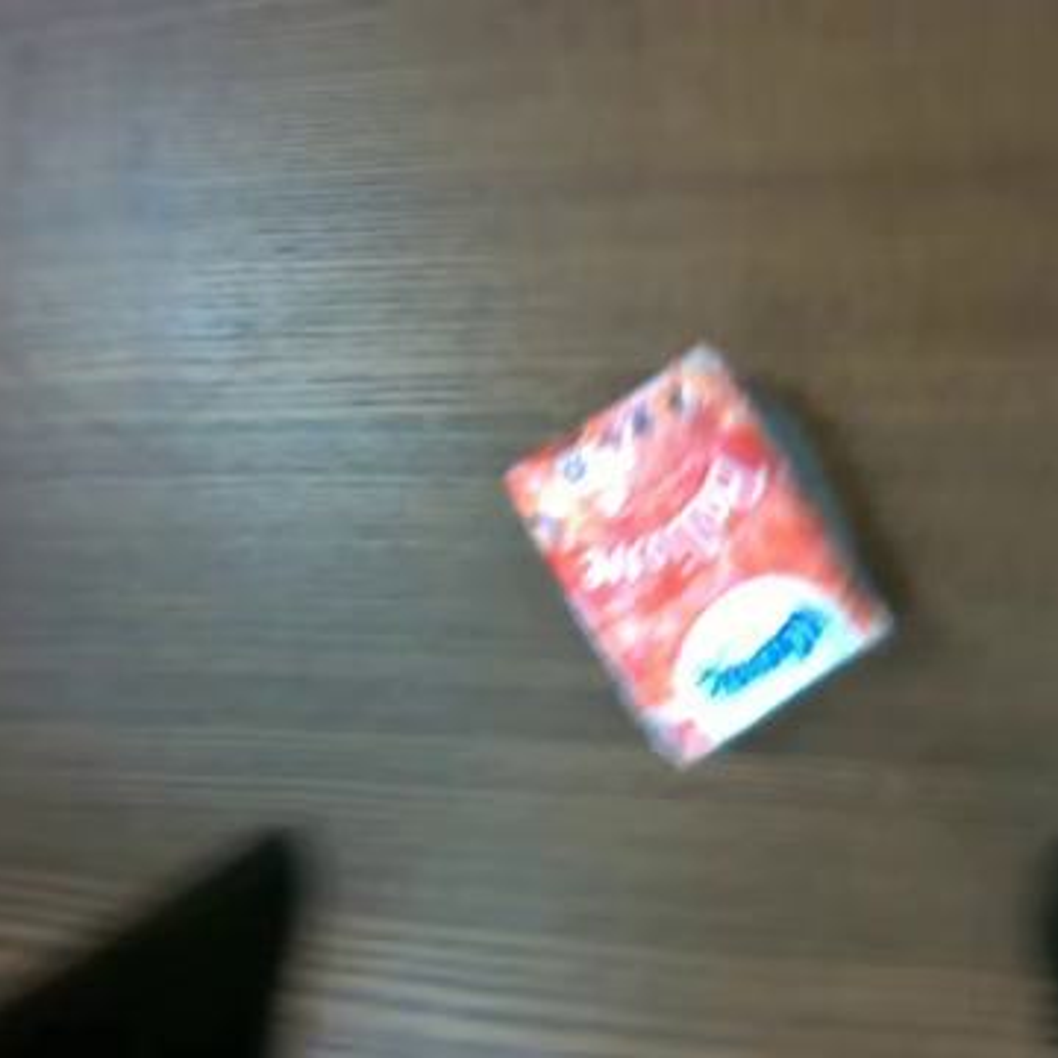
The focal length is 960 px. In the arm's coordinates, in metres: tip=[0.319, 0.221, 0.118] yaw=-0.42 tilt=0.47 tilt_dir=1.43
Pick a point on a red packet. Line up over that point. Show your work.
Red packet: pixel (718, 592)
Going straight down, the gripper lands at: (743, 705)
Gap right in the picture: about -0.006 m
Gap up in the picture: about 0.023 m
Picture right, in the arm's axes = (cos(yaw), sin(yaw)) = (cos(-0.42), sin(-0.42)) = (0.913, -0.408)
Picture up, in the arm's axes = (-sin(yaw), cos(yaw)) = (0.408, 0.913)
Move = gap right * picture right + gap up * picture up = -0.006 * (0.913, -0.408) + 0.023 * (0.408, 0.913) = (0.004, 0.023) m
Target = tip + move = (0.319, 0.221) + (0.004, 0.023) = (0.323, 0.244) m
Length of the move = sqrt(0.004^2 + 0.023^2) = 0.023 m
Lined up before the move (within 0.02 m)? 0.023 >= 0.02, so no
